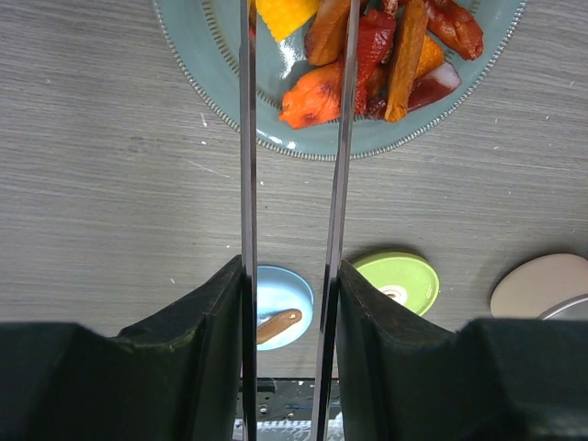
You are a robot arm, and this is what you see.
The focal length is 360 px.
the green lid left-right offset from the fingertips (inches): right 4.3
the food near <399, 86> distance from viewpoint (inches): 8.2
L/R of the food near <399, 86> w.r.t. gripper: right
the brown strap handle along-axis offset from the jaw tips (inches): 2.7
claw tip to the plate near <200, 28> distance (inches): 6.0
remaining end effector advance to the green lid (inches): 4.1
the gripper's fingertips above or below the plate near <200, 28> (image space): below
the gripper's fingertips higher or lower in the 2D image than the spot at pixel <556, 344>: higher
